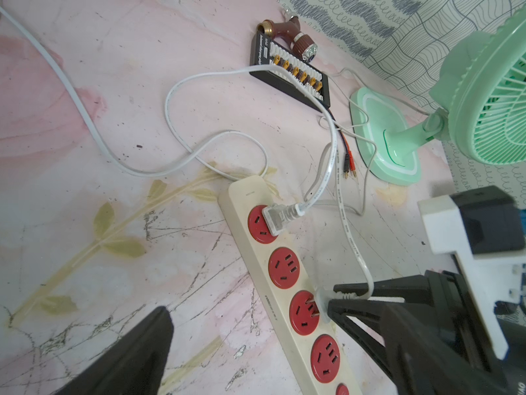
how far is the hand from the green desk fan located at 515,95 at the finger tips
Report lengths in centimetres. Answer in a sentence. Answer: From the end effector fingertips to the green desk fan located at 515,95 it is 36.1 cm.
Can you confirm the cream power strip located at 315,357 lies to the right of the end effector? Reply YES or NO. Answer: YES.
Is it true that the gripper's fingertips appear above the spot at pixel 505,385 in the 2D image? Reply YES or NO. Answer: YES.
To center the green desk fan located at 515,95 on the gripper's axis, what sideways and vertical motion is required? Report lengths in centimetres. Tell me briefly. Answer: Go 28.1 cm right and 6.6 cm up.
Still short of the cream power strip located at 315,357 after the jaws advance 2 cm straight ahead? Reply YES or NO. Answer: YES.
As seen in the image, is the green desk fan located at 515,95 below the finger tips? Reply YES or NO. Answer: NO.
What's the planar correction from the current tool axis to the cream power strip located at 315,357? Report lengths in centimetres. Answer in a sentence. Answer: It's 3.6 cm right and 13.6 cm down in the gripper's frame.
